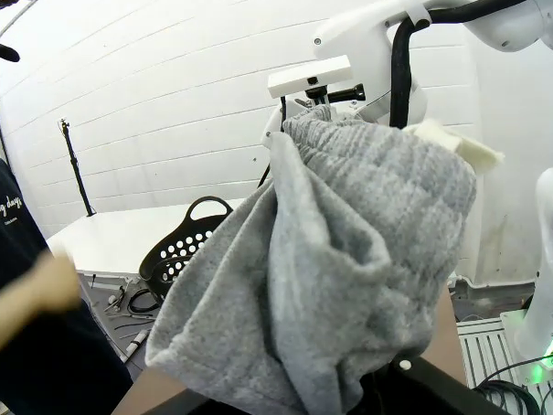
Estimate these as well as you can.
depth from camera for the point at (42, 101)
Use meters.
Answer: 2.10 metres
Tell me the distance from the viewpoint to the point at (91, 101). Use meters.
Answer: 1.98 metres
how far between the point at (249, 35) and the point at (253, 157)
Use meters.
Answer: 0.68 metres
Which sits closer to the camera, the point at (237, 176) or the point at (249, 35), in this frame?
Answer: the point at (249, 35)
